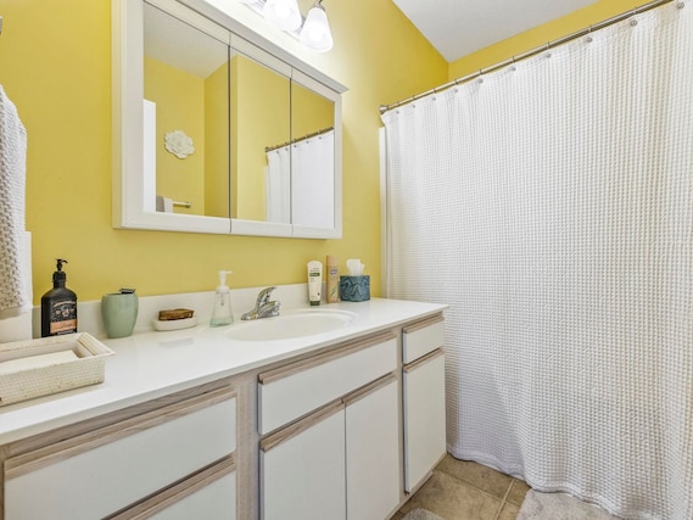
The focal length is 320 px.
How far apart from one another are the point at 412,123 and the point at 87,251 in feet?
5.19

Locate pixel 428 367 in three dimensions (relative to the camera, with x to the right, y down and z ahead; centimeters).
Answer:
(34, 45, 133)

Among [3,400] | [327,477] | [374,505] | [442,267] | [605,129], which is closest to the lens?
[3,400]

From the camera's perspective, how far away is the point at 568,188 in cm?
131

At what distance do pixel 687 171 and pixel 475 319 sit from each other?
0.96 metres

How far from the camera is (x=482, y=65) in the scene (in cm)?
228

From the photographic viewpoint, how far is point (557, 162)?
4.40 ft

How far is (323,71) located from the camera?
5.19 ft

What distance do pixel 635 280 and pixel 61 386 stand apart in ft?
5.55

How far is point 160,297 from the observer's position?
3.44ft

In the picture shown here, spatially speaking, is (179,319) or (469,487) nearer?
(179,319)

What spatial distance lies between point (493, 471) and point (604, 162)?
1.46 metres

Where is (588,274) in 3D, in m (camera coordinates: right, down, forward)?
(0.99, 0.06, 1.27)

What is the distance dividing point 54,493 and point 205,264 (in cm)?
74

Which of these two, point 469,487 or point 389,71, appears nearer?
point 469,487

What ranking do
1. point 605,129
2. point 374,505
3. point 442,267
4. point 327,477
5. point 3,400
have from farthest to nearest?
point 442,267 → point 605,129 → point 374,505 → point 327,477 → point 3,400

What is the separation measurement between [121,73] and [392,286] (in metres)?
1.47

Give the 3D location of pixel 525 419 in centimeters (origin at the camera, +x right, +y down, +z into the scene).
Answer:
(81, 72, 141)

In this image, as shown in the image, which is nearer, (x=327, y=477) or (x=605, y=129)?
(x=327, y=477)

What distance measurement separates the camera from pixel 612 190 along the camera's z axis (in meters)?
1.22

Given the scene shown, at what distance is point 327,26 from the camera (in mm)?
1433

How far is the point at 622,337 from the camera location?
1.20m

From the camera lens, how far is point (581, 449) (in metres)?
1.29
